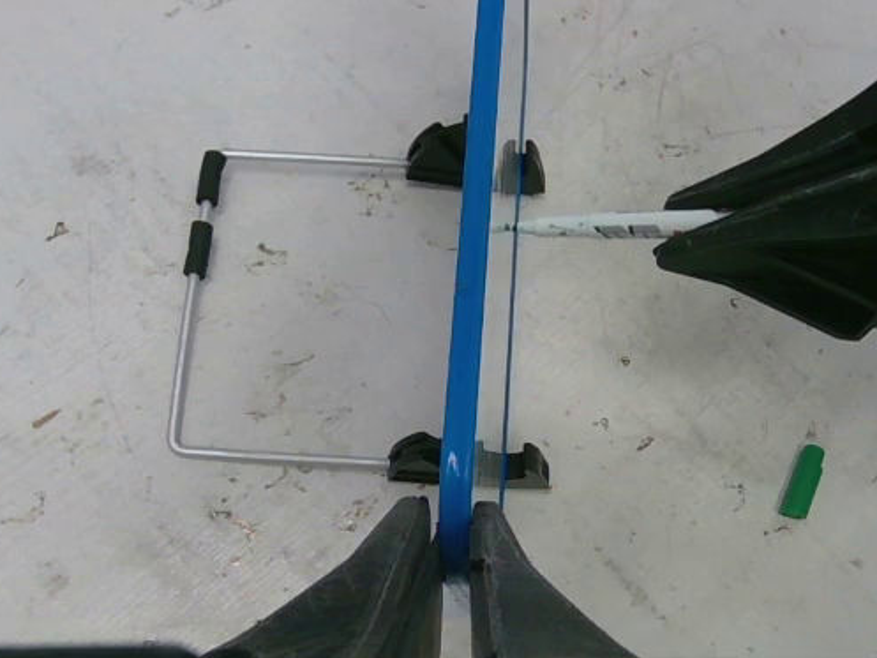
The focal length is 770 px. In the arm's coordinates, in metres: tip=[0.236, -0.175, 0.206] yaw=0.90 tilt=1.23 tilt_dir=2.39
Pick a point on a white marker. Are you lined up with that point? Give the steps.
White marker: at (623, 224)
Where the gripper would land if lowered vertically: (451, 515)
Error right in the image ≈ 0.079 m
Error up in the image ≈ 0.135 m
Image right, in the arm's axes = (cos(yaw), sin(yaw)) = (cos(0.90), sin(0.90)) = (0.622, 0.783)
Image up, in the arm's axes = (-sin(yaw), cos(yaw)) = (-0.783, 0.622)
Move = error right * image right + error up * image up = 0.079 * (0.622, 0.783) + 0.135 * (-0.783, 0.622) = (-0.057, 0.146) m
Goal = tip + move = (0.236, -0.175) + (-0.057, 0.146) = (0.179, -0.029) m
Length of the move = sqrt((-0.057)^2 + 0.146^2) = 0.157 m
Lined up (within 0.02 m)? 0.157 >= 0.02, so no
